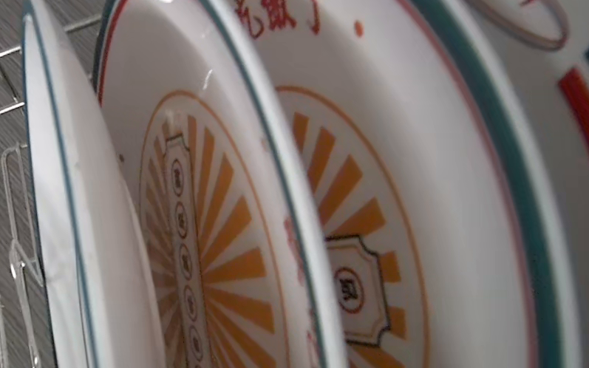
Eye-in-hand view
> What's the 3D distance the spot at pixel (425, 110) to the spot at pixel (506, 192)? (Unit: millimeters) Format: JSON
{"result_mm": 18}
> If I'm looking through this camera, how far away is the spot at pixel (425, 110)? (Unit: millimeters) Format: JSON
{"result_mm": 97}
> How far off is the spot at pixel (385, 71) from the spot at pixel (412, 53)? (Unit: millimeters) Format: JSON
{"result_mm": 6}
